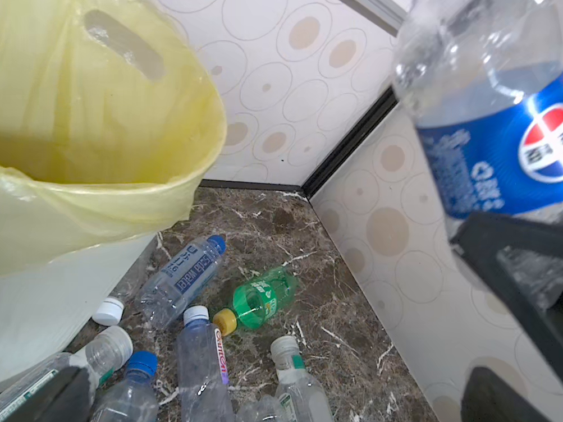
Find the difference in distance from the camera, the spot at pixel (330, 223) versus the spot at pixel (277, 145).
16.1 centimetres
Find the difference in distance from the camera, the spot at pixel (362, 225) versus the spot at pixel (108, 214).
71.7 centimetres
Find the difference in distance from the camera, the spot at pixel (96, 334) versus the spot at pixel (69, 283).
20.0 centimetres
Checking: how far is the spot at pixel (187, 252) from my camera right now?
53.1 centimetres
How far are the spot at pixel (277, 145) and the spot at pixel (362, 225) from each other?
28.2 centimetres
